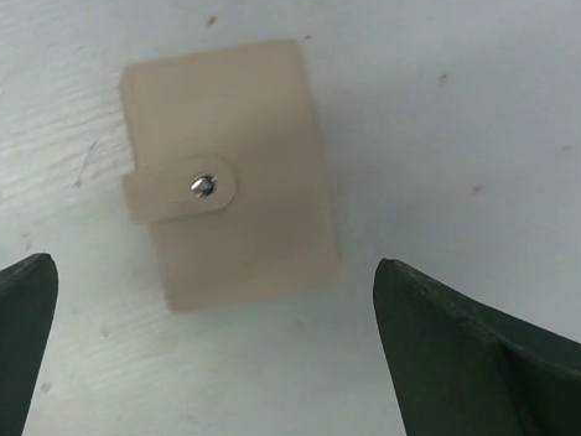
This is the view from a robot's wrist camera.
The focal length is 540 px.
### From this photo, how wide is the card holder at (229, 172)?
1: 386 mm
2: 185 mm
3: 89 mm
3

